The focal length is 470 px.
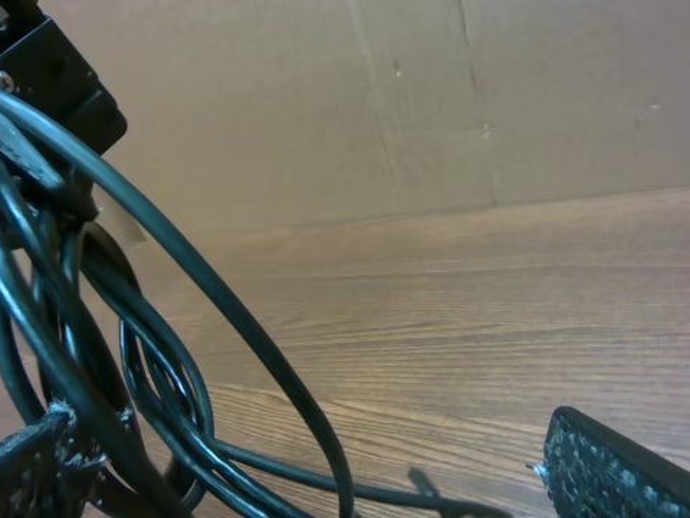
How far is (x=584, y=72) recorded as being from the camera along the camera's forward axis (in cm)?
56.1

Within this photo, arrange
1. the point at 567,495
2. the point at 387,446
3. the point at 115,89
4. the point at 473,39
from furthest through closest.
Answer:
the point at 115,89, the point at 473,39, the point at 387,446, the point at 567,495

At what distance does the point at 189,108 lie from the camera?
82.7 cm

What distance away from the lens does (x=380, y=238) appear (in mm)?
729

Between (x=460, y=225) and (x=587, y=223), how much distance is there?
16.5 cm

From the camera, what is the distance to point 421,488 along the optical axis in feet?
1.22

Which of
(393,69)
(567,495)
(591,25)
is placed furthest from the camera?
(393,69)

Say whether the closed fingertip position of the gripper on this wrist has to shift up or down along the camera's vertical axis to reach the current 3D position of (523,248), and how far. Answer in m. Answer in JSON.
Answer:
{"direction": "up", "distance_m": 0.048}

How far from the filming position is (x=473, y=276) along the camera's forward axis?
22.57 inches

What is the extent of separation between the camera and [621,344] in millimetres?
423

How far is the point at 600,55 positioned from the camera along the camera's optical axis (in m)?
0.55

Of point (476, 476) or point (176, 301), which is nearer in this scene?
point (476, 476)

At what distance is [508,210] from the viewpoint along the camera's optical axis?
676mm

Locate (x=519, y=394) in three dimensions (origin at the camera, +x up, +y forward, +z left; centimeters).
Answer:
(-11.9, 41.4, -15.3)

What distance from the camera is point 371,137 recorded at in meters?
0.72

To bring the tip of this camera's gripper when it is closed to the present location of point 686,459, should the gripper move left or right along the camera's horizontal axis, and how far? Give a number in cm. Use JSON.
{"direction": "right", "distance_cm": 23.9}

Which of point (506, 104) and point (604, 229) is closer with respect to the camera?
point (604, 229)

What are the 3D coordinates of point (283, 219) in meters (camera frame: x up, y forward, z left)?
(0.075, 0.883, 0.117)

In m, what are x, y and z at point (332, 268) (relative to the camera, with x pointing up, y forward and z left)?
(-0.014, 0.699, 0.019)

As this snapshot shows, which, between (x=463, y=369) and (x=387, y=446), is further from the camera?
(x=463, y=369)

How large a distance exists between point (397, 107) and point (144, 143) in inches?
21.17

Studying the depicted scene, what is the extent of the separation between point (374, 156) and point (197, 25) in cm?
34.9

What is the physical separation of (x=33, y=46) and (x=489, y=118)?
0.57m

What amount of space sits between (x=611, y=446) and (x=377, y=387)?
0.41 metres

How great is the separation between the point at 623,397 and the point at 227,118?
0.70m

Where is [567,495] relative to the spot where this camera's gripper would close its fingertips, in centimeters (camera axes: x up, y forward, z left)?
(-1.0, -0.6, -4.5)

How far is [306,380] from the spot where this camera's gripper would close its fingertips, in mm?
434
